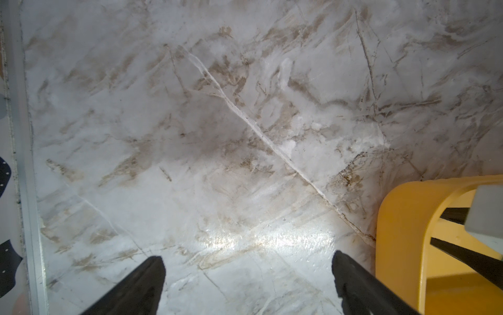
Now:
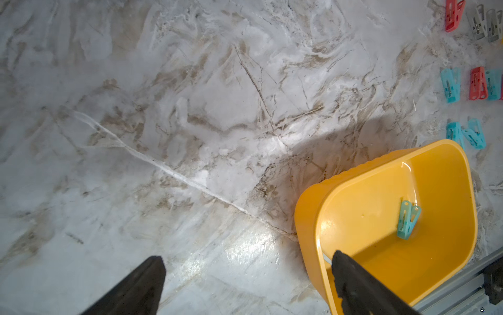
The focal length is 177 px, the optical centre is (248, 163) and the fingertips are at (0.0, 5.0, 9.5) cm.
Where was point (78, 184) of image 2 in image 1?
[179, 124]
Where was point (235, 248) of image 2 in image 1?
[304, 230]
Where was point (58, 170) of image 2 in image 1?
[165, 106]
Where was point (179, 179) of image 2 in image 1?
[266, 143]
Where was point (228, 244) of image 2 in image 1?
[298, 224]
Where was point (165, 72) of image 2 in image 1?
[278, 29]
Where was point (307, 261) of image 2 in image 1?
[381, 271]
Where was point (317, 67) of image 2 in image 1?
[445, 51]
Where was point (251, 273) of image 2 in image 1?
[313, 261]
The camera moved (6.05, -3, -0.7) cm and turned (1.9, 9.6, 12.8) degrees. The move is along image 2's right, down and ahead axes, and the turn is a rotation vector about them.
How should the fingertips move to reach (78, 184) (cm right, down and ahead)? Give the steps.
Match in image 1: (179, 124)
Lens distortion: small
Without the rotation = (179, 124) rotated by (-1.9, -9.6, -12.8) degrees = (136, 148)
Disparity in x = 136 - 78 = 58 px
Pixels from centre = 136 - 248 = -112 px
Depth = (focal length * move right - pixels from centre * move ahead) / disparity = (177 * 6.05 - (-112) * (-0.7)) / 58 = (1070.85 - 78.4) / 58 = 992.45 / 58 = 17.1 cm
Right of the camera = (x - centre x) * depth / focal length = (78 - 248) * 17.1 / 177 = -16.4 cm
Down from the camera = (y - centre y) * depth / focal length = (184 - 163) * 17.1 / 177 = 2.0 cm
From the fingertips = (right, down, depth) - fingertips = (-16.4, 2.0, 17.1) - (0.0, 5.0, 9.5) = (-16.4, -3.0, 7.6) cm
Between the fingers? no
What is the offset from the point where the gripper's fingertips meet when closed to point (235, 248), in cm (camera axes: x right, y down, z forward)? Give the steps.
Match in image 1: (304, 230)
Lens distortion: small
Without the rotation = (304, 230) rotated by (-1.9, -9.6, -12.8) degrees = (287, 223)
Disparity in x = 287 - 235 = 52 px
Pixels from centre = 287 - 248 = 39 px
Depth = (focal length * move right - pixels from centre * move ahead) / disparity = (177 * 6.05 - 39 * (-0.7)) / 52 = (1070.85 - (-27.3)) / 52 = 1098.15 / 52 = 21.1 cm
Right of the camera: about -1.6 cm
Down from the camera: about 9.5 cm
From the fingertips = (right, down, depth) - fingertips = (-1.6, 9.5, 21.1) - (0.0, 5.0, 9.5) = (-1.6, 4.5, 11.6) cm
Between the fingers? no
